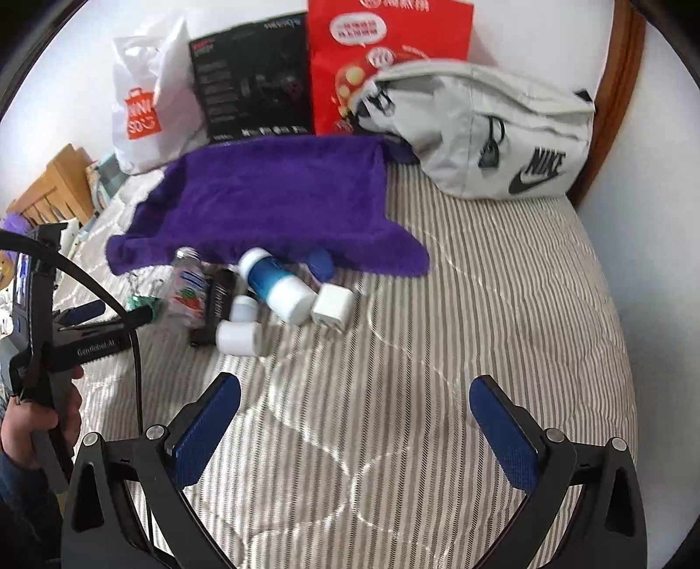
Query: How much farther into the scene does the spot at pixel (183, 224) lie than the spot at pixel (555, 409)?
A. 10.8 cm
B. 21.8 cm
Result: A
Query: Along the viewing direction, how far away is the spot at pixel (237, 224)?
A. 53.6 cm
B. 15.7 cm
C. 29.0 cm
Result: C
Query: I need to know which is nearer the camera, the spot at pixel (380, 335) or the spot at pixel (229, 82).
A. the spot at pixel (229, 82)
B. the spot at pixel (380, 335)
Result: B
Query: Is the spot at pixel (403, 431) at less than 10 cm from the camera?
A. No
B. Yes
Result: A
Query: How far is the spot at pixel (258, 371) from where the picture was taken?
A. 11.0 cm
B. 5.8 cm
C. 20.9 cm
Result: C
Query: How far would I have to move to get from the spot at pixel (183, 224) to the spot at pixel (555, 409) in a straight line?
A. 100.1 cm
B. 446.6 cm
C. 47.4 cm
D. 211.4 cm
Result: C
